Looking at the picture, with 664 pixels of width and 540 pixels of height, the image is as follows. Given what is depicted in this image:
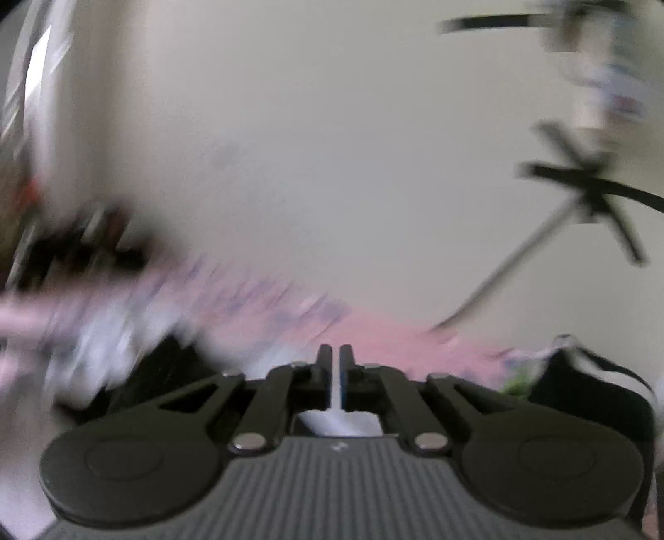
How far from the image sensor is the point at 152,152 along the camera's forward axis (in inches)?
19.65

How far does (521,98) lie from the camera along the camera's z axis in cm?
22.6

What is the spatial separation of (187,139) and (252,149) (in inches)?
6.18

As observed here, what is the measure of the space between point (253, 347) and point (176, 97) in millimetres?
451

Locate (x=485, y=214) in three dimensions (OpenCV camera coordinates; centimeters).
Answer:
(15.2, -6.6, 28.8)

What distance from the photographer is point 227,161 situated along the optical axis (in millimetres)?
422

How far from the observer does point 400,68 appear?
0.887ft

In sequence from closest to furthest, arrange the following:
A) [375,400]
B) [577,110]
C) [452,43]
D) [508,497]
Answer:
[508,497], [375,400], [577,110], [452,43]

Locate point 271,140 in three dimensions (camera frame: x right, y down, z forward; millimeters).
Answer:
(-87, -184, 374)

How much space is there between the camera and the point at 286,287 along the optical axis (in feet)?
1.465

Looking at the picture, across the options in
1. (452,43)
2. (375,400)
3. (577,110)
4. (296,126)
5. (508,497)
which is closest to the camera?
(508,497)

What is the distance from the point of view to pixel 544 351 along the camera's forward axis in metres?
0.296

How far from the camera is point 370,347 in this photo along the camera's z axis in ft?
1.128

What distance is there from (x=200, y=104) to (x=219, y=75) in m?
0.061

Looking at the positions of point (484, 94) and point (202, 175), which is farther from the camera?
point (202, 175)

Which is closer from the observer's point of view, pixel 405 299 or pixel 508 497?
pixel 508 497

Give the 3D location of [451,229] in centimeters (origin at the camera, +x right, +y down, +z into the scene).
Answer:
(12.1, -5.3, 31.1)

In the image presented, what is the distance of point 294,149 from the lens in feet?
1.195

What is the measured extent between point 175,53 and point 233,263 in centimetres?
41.2

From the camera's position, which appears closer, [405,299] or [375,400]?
[375,400]

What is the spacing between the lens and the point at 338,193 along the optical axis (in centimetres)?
35.9

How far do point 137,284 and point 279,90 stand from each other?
0.355m

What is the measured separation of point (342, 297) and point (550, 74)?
367 millimetres
